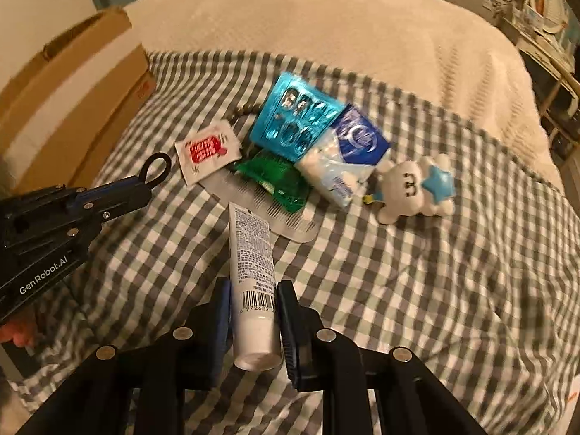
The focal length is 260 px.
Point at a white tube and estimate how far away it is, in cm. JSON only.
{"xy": [255, 329], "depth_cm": 9.6}
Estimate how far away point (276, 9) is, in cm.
29.9
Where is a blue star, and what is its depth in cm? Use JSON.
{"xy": [439, 184], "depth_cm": 15.5}
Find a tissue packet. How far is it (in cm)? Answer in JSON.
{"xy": [337, 165], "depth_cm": 18.3}
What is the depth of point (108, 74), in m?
0.224
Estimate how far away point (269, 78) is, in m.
0.274
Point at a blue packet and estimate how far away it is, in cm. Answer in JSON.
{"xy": [296, 113], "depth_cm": 19.7}
